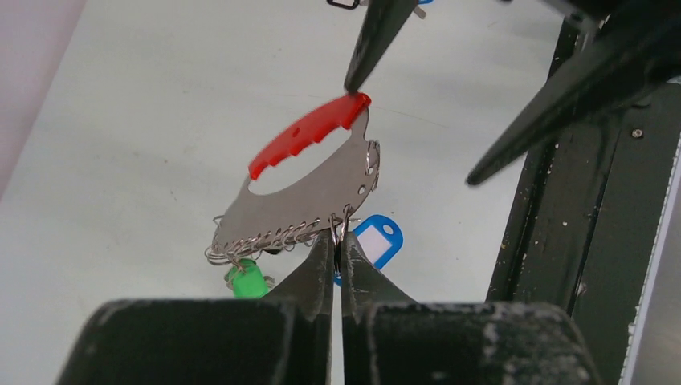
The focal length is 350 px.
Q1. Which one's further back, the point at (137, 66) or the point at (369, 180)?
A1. The more distant is the point at (137, 66).

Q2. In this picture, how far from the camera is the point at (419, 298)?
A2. Estimated at 40.3 cm.

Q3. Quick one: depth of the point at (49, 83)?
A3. The point at (49, 83) sits about 53.8 cm away.

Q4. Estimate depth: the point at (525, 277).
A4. Looks like 38.5 cm.

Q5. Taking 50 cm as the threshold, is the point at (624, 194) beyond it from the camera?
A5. No.

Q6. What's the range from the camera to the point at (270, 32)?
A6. The point at (270, 32) sits about 48.9 cm away.

